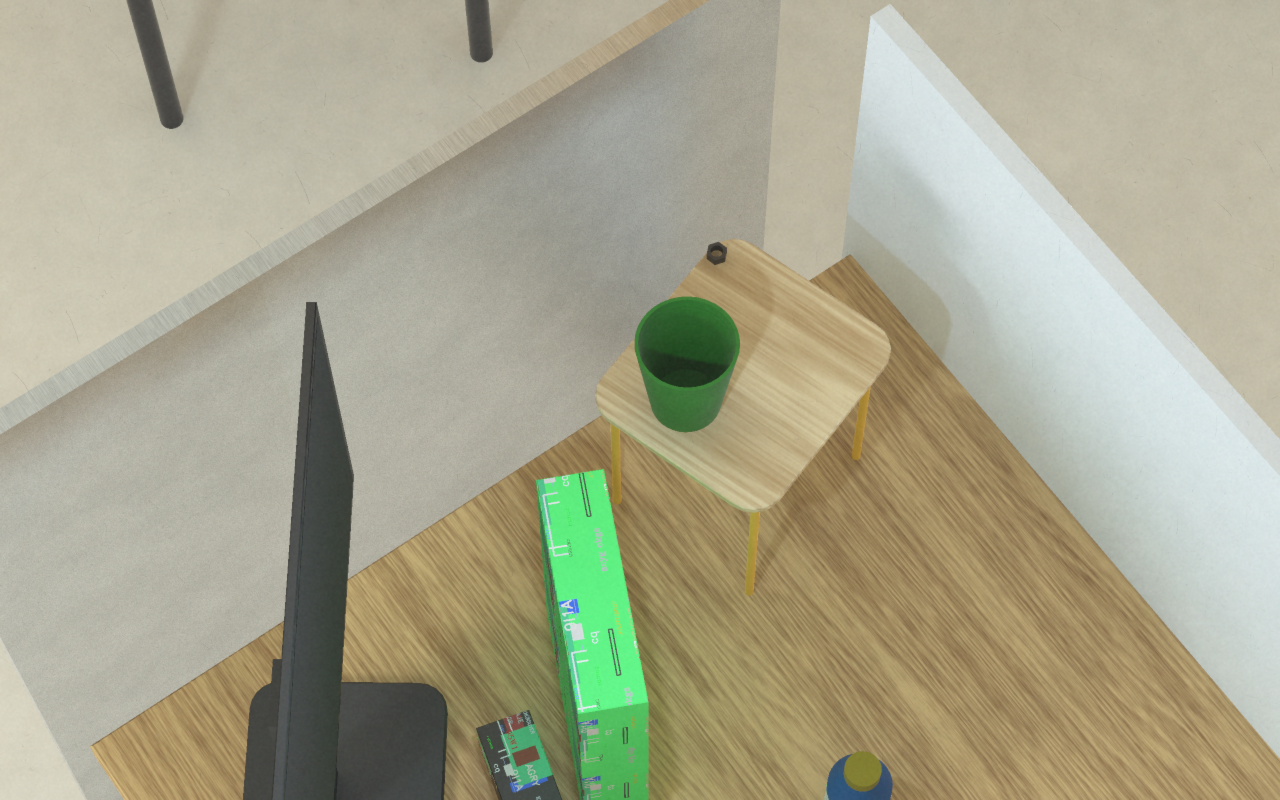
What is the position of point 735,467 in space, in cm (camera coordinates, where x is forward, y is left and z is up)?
(246.5, -7.8, -5.5)

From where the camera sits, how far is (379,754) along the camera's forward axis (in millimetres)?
2577

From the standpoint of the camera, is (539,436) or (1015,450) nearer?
(1015,450)

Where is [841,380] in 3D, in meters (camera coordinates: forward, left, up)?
(2.499, -0.166, 0.016)

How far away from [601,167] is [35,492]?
0.576 metres

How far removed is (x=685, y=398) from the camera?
2.397 metres

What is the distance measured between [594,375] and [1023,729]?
0.663 metres

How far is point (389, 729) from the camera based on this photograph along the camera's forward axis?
2586mm

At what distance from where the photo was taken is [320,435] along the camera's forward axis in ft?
7.624

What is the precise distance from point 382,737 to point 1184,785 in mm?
684

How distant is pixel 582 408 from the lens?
309.5 cm

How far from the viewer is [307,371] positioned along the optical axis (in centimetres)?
226.7

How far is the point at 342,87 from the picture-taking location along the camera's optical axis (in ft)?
11.943

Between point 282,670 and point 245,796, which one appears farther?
point 245,796

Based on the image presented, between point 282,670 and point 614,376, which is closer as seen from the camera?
point 282,670

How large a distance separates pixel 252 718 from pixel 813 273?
3.799ft

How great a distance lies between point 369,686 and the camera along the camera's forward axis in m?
2.603
